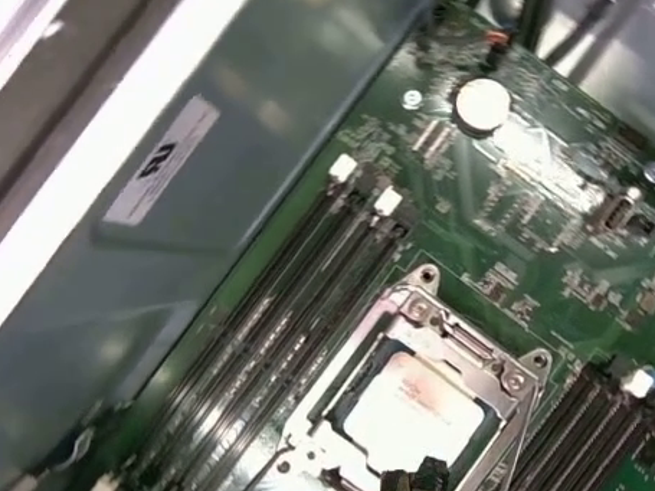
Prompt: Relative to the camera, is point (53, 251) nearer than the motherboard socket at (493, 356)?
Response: Yes

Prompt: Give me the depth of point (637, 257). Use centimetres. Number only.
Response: 22.0

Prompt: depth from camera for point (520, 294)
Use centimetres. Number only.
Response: 22.3

